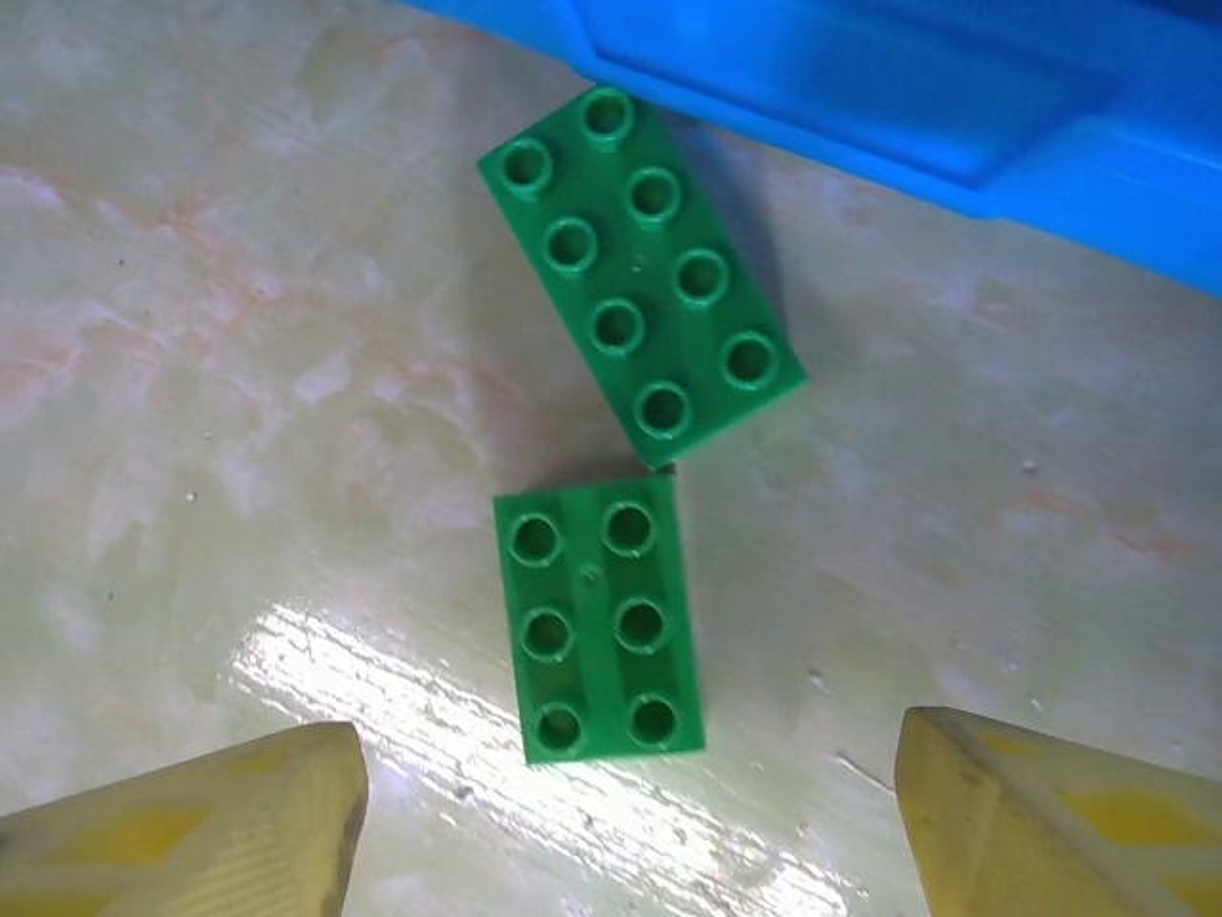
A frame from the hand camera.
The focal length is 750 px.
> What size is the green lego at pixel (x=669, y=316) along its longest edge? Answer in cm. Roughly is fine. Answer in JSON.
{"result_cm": 6}
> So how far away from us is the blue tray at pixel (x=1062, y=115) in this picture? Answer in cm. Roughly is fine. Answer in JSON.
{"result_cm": 9}
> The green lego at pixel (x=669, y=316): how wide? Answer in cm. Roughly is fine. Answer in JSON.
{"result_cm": 3}
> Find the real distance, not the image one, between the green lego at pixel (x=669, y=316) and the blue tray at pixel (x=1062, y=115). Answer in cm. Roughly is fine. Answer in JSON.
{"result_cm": 6}
